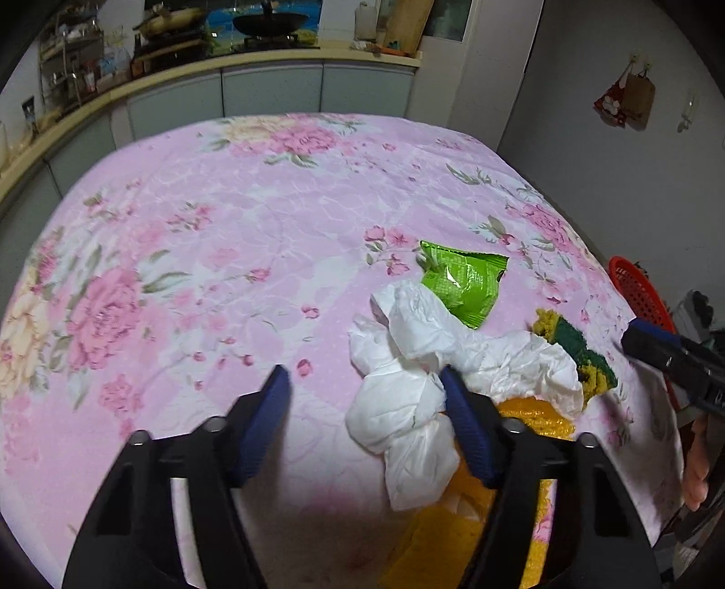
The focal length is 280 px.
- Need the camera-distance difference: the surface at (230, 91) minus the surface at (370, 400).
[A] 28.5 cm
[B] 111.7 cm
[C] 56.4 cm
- C
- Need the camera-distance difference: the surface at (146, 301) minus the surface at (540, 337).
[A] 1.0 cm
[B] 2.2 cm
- B
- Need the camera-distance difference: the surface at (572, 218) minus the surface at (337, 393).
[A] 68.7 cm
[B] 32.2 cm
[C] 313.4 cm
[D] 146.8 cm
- D
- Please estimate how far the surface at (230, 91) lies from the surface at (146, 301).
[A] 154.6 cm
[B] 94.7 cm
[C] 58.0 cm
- B
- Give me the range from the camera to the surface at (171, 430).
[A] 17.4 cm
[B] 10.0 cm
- B
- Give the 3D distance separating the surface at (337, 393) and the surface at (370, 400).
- 2.2 cm
